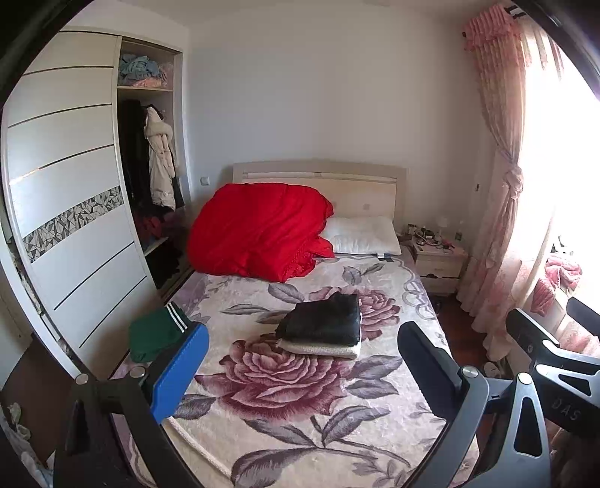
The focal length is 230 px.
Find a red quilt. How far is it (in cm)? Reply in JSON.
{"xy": [259, 231], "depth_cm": 107.7}
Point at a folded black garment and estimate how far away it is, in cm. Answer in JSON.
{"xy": [322, 319], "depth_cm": 67.9}
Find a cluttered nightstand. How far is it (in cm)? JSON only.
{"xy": [438, 258], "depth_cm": 123.3}
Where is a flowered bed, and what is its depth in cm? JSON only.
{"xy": [300, 420], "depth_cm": 44.8}
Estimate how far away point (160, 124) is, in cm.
117.4
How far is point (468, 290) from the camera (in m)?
1.162
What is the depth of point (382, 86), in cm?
112.5
